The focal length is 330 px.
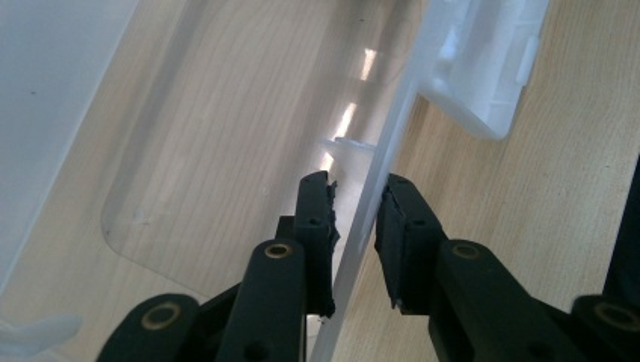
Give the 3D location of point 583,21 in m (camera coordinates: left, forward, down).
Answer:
(-0.145, 0.179, -0.088)

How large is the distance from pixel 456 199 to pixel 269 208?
0.108 m

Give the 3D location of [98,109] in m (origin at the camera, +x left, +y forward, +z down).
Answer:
(0.163, 0.239, -0.053)

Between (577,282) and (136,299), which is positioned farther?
(136,299)

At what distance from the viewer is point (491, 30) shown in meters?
0.103

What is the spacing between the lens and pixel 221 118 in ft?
0.708

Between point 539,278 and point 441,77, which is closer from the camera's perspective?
point 441,77

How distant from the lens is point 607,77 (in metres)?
0.172

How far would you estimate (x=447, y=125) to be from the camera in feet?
0.609

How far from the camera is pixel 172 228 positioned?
0.697ft

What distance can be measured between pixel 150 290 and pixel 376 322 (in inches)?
5.70

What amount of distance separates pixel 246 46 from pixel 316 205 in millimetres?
170

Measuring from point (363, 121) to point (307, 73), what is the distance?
4.9cm

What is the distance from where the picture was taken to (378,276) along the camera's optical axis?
0.605 ft

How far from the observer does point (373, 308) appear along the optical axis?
18.2 cm

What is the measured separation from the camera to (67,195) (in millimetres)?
236

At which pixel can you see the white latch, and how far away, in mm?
(485, 68), 105 mm

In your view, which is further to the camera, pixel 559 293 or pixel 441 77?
pixel 559 293
